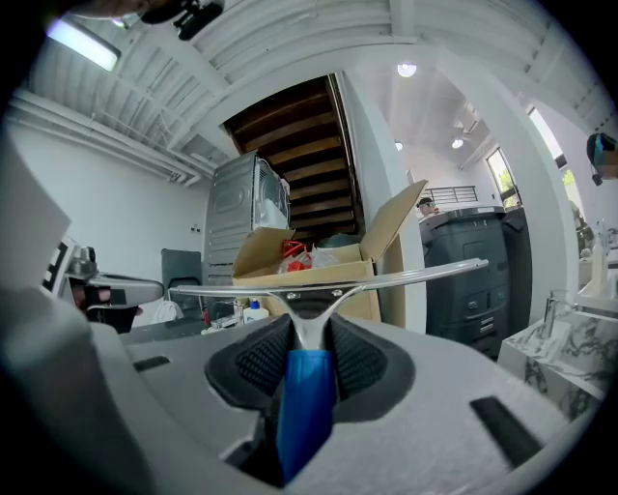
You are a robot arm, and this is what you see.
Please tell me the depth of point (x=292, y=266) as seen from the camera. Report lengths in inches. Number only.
20.0
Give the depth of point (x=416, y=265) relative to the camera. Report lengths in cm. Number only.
51.3
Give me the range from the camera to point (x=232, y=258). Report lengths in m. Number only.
0.891
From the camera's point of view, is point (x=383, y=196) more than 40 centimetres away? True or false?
True
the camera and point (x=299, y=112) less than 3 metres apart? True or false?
True
